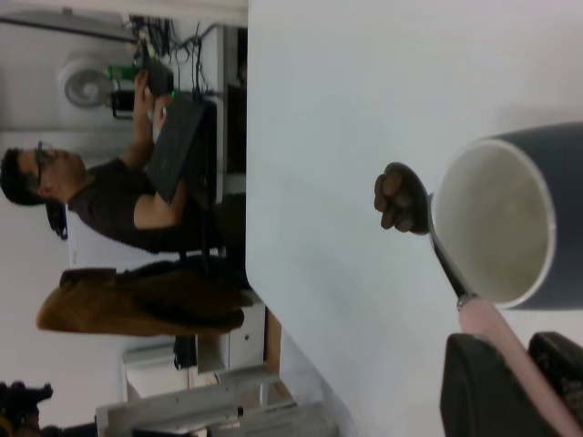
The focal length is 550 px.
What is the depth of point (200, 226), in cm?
177.5
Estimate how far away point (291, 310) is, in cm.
73.4
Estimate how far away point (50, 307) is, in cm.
185.0
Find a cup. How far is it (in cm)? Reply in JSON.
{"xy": [506, 205], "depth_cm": 26.9}
